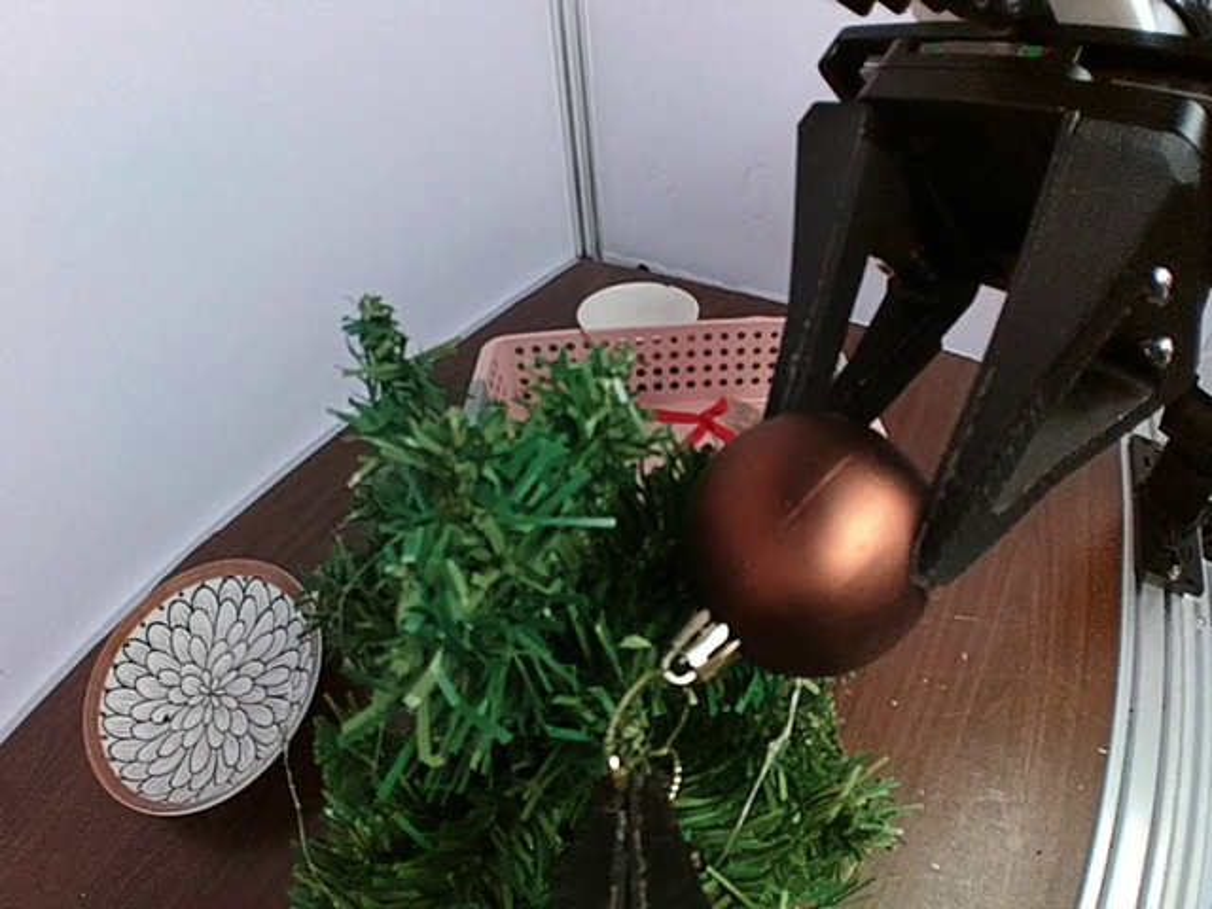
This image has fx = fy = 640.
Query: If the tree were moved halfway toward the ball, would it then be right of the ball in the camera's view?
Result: no
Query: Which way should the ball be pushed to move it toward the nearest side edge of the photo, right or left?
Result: right
